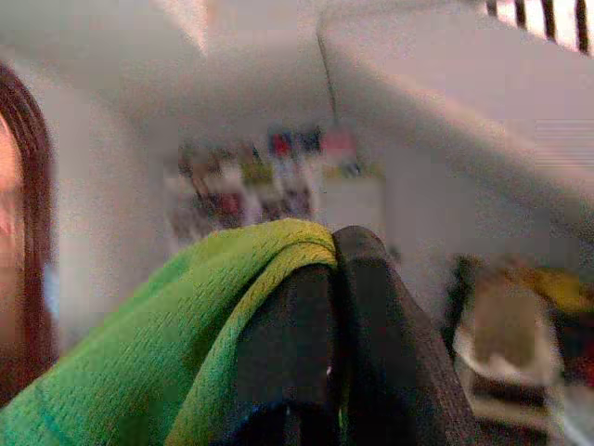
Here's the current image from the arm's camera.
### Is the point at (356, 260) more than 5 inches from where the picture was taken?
nope

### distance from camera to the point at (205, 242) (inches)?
Roughly 3.4 inches from the viewpoint.

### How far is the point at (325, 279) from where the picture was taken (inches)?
I'd estimate 2.7 inches.

